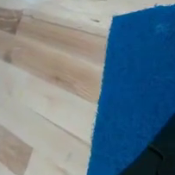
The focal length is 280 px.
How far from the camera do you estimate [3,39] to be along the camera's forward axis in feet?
1.601

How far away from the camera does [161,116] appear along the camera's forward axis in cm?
11.3

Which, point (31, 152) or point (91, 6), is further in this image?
point (31, 152)

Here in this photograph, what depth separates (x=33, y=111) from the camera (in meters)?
0.412

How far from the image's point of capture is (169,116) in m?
0.109

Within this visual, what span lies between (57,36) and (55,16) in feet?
0.098

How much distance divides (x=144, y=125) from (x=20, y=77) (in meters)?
0.345

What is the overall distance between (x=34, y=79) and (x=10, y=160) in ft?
0.382

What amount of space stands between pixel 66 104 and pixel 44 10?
0.147m

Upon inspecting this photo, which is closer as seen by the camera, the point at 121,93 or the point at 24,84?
the point at 121,93

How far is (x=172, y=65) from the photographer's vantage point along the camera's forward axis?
112 millimetres

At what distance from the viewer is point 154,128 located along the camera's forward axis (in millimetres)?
115

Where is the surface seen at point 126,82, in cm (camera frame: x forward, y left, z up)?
(13.2, -1.8, 0.2)

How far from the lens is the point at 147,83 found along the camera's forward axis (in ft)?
0.399

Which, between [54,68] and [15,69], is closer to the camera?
[54,68]

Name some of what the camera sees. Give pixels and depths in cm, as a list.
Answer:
- dark-blue sponge (147, 88): 12.1 cm

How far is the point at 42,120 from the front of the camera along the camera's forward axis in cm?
39.5

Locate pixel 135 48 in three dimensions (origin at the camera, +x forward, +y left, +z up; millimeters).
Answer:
(132, -23, 18)
